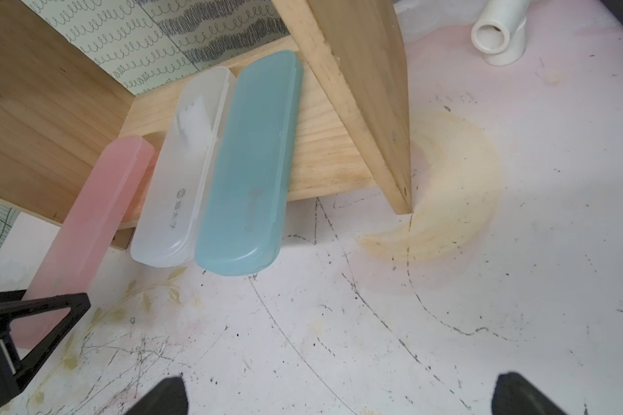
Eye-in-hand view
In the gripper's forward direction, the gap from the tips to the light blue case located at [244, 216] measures 16.9 centimeters.
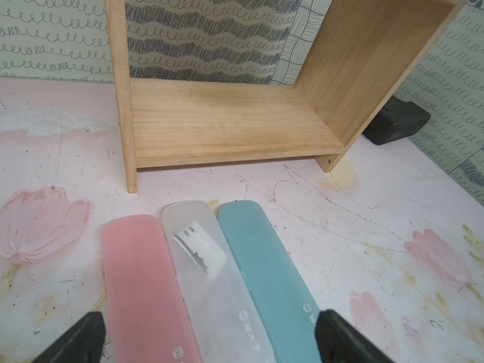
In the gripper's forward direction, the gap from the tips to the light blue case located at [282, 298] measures 13.0 centimeters.
